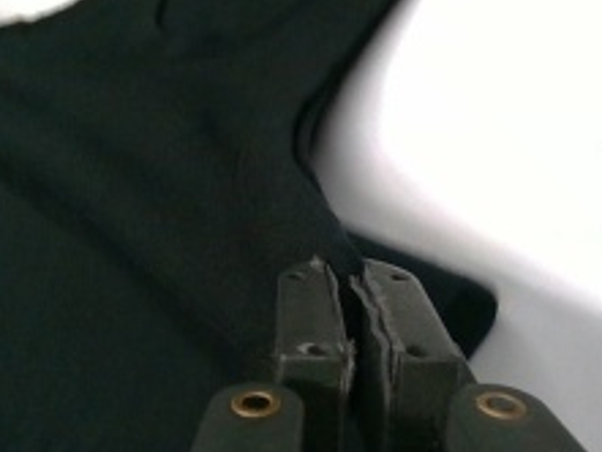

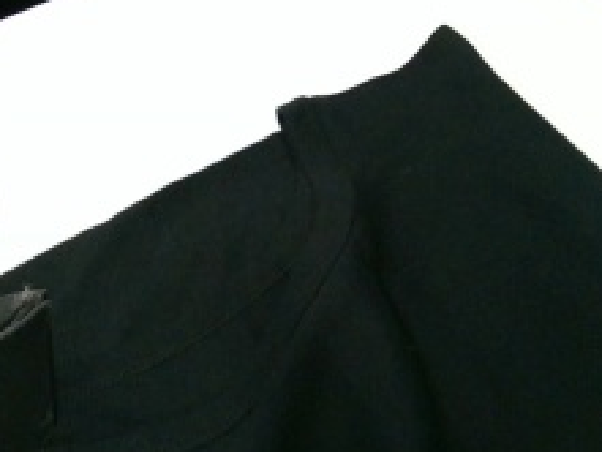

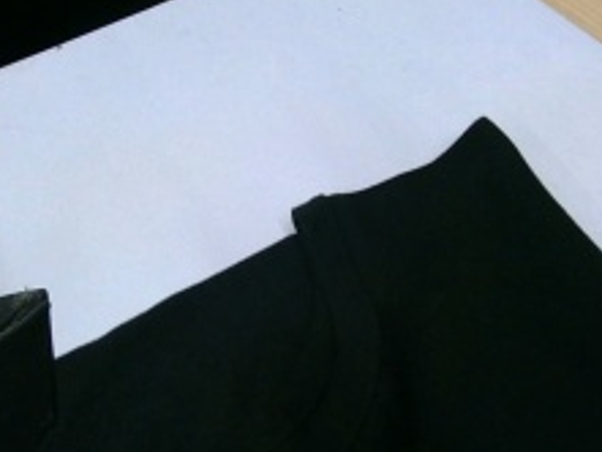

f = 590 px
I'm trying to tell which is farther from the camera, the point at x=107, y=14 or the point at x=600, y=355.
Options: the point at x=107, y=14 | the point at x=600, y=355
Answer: the point at x=107, y=14
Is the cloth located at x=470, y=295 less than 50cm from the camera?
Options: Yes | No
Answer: Yes
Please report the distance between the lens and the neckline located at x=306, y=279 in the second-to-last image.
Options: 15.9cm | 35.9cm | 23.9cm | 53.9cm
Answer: 23.9cm
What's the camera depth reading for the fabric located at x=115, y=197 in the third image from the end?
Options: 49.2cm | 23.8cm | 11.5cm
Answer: 23.8cm
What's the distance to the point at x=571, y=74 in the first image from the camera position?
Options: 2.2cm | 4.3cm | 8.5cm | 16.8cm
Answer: 16.8cm
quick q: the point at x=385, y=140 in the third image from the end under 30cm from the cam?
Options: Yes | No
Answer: Yes
